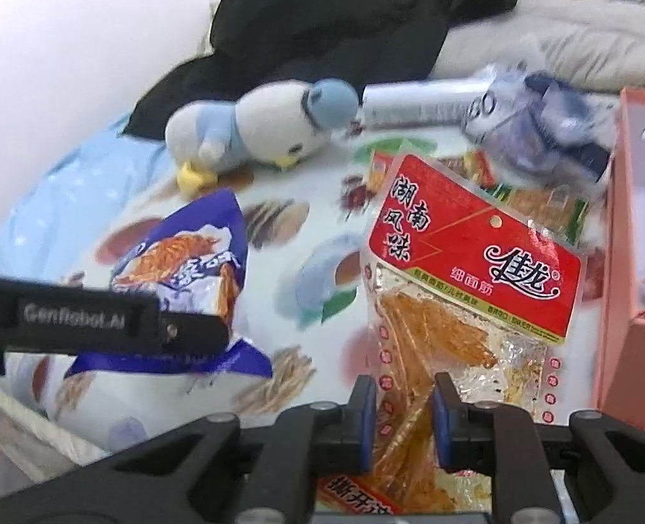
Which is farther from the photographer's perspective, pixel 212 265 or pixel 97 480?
pixel 212 265

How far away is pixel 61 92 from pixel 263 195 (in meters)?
1.138

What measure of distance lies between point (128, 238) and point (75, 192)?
0.281 m

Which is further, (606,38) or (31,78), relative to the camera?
(31,78)

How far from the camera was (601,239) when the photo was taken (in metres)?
0.389

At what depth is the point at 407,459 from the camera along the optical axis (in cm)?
12.4

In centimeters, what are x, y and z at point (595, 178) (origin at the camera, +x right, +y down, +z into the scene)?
(27.9, -9.0, 42.1)

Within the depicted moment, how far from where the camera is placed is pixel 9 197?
117.1cm

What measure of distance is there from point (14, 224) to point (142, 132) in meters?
0.312

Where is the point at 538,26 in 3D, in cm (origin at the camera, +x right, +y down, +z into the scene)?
(35.6, -41.2, 67.2)

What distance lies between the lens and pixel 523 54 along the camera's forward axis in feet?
1.976

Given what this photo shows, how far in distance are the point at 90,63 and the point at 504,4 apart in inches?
51.36

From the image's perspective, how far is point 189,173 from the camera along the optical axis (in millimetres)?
595

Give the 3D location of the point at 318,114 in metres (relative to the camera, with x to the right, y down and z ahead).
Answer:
(-0.009, -0.179, 0.552)

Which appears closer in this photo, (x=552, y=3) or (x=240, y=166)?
(x=240, y=166)

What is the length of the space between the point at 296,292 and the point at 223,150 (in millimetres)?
244

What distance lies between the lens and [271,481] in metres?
0.068

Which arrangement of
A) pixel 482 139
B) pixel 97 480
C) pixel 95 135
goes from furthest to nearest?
pixel 95 135, pixel 482 139, pixel 97 480

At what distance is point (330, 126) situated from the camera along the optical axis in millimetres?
568

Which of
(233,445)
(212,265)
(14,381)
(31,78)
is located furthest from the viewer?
(31,78)

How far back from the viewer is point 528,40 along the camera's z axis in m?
0.585

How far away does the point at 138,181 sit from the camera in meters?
0.704

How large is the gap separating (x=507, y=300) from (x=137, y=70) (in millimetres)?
1744
